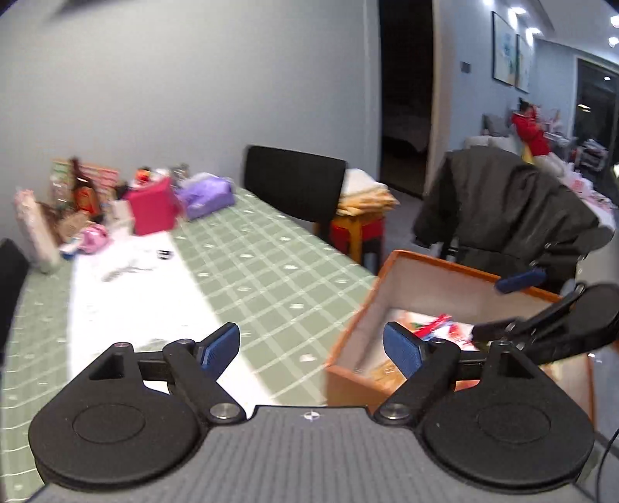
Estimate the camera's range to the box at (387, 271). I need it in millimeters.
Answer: I'd say 358 millimeters.
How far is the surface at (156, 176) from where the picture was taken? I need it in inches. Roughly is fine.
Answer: About 28 inches.
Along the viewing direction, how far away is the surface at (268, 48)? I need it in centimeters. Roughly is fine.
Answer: It's about 90 centimeters away.
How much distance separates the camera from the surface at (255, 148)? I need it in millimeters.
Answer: About 898 millimeters.
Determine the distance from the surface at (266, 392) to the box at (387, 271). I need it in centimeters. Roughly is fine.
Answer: 22 centimeters
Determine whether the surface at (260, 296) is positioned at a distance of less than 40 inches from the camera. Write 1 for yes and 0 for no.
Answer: 1
